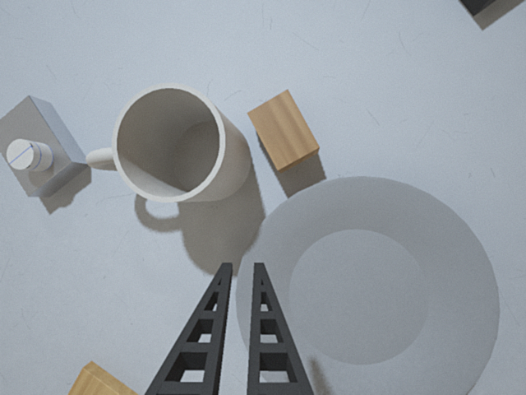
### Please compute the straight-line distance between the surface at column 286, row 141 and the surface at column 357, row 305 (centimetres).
13.4 cm.

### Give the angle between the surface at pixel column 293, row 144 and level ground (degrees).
0°.

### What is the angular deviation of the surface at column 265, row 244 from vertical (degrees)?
68°.

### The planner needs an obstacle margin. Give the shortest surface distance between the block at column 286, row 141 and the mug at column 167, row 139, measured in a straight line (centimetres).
1.2 cm.

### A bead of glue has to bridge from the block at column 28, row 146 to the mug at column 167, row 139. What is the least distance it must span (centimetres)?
4.1 cm.

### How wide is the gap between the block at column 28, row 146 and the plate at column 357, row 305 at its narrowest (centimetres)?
15.6 cm.

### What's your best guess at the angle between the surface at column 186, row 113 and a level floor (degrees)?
90°.

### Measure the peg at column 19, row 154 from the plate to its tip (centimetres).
1.9 cm.

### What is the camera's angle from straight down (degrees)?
8°.

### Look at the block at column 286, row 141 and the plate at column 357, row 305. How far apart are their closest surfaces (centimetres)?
2.0 cm.

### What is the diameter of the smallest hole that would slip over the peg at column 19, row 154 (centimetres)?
2.3 cm.

